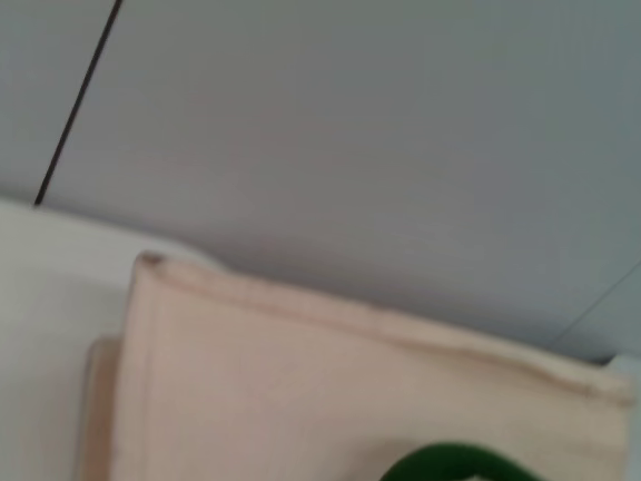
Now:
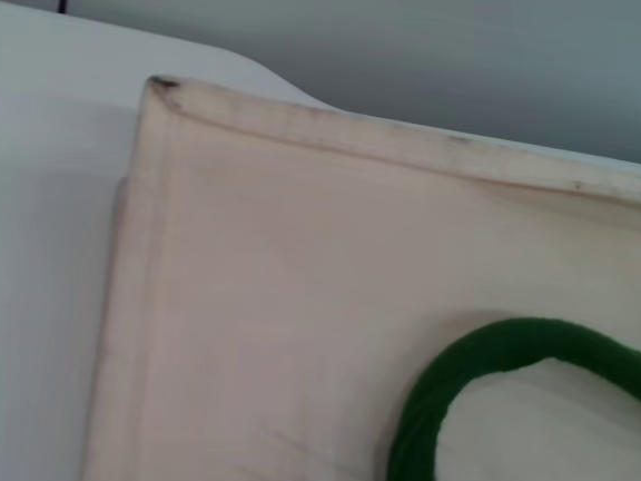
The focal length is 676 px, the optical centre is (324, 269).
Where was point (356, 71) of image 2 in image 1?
[279, 269]
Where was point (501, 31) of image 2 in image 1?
[395, 244]
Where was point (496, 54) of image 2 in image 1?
[392, 261]
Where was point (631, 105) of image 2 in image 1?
[499, 308]
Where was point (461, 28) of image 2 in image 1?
[364, 240]
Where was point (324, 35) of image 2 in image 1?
[254, 238]
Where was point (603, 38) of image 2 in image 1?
[474, 254]
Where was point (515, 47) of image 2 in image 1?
[407, 257]
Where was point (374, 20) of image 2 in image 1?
[296, 230]
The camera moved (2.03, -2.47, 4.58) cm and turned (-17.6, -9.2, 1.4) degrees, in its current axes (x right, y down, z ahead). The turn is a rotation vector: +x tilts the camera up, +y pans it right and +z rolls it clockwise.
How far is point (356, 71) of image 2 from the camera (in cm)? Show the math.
Same point in image 1: (279, 269)
Lens distortion: small
Corrected for the turn = (279, 269) rotated by (17.6, 9.2, -1.4) degrees = (386, 54)
Shift in x = 386 − 356 = 30 px
Pixels from centre = 386 − 324 = 62 px
Depth = (focal length × move right − pixels from centre × move ahead) / shift = (676 × 2.03 − 62 × 4.58) / 30 = (1372.28 − 283.96) / 30 = 1088.32 / 30 = 36.3 cm
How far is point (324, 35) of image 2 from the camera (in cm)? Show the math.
Same point in image 1: (254, 238)
Lens distortion: small
Corrected for the turn = (254, 238) rotated by (17.6, 9.2, -1.4) degrees = (359, 21)
Shift in x = 359 − 324 = 35 px
Pixels from centre = 359 − 324 = 35 px
Depth = (focal length × move right − pixels from centre × move ahead) / shift = (676 × 2.03 − 35 × 4.58) / 35 = (1372.28 − 160.3) / 35 = 1211.98 / 35 = 34.6 cm
